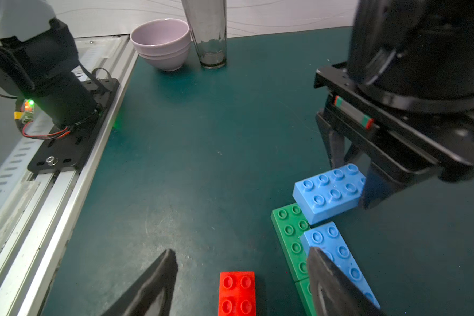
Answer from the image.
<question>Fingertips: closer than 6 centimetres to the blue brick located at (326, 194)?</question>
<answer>no</answer>
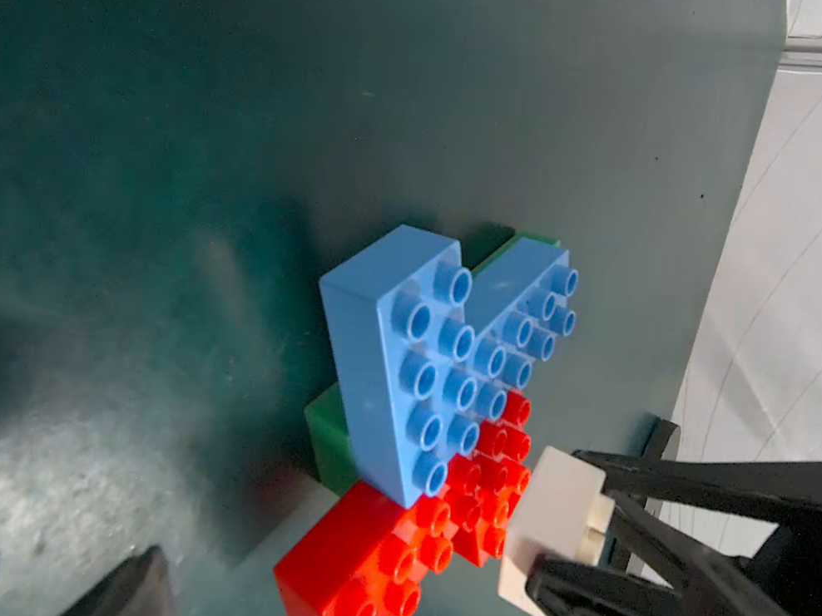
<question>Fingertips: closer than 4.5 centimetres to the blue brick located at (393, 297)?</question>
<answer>no</answer>
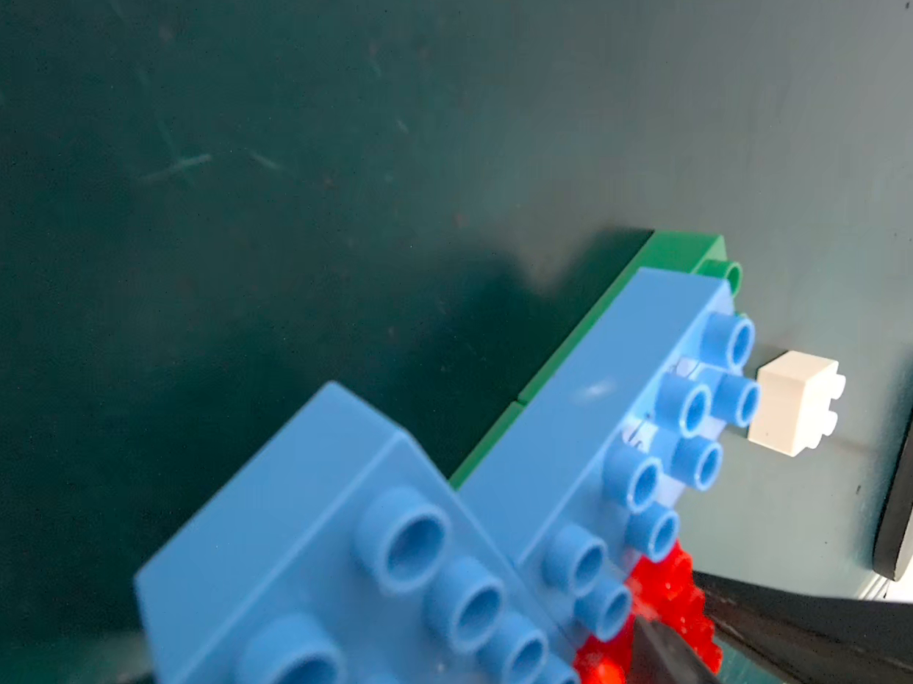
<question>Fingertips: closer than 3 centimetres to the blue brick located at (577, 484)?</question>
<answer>no</answer>
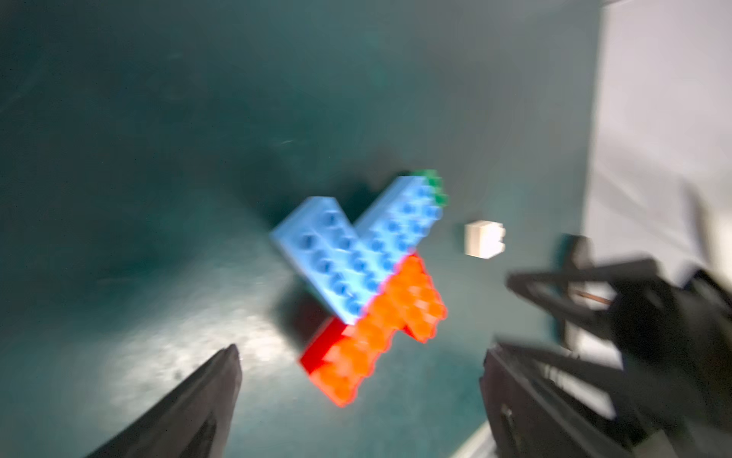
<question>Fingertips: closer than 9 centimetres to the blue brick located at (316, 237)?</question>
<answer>yes</answer>
